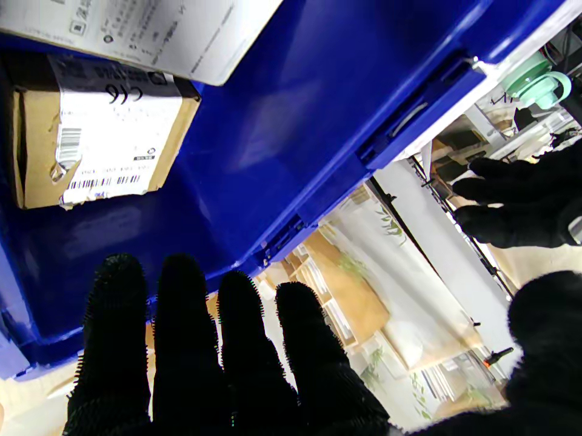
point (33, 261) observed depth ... 22.5cm
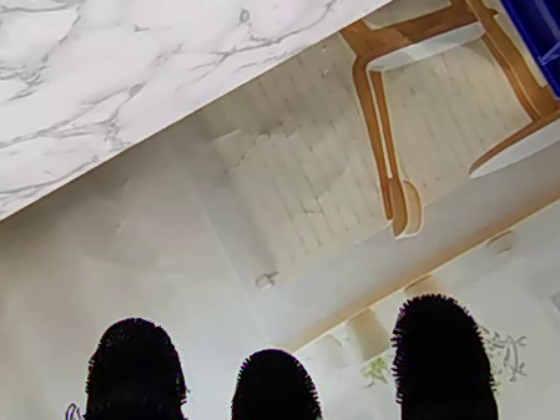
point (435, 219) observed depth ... 59.6cm
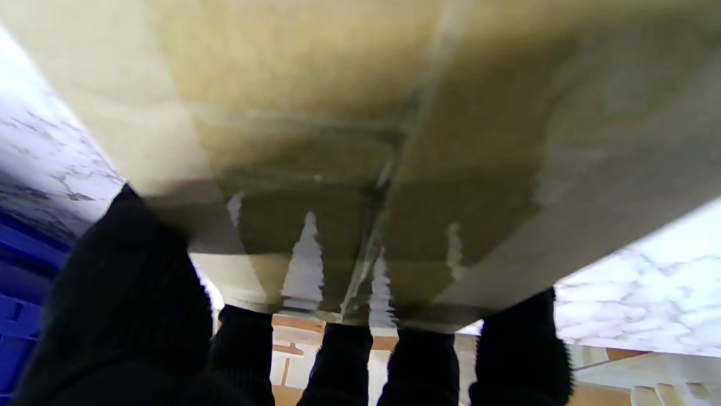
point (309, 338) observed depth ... 63.9cm
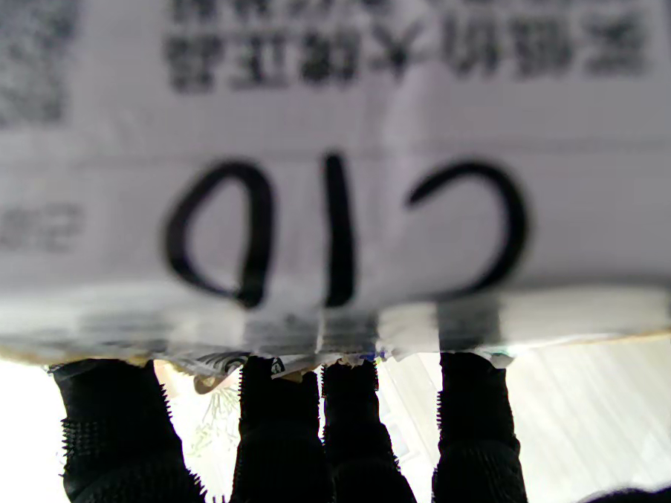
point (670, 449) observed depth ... 50.4cm
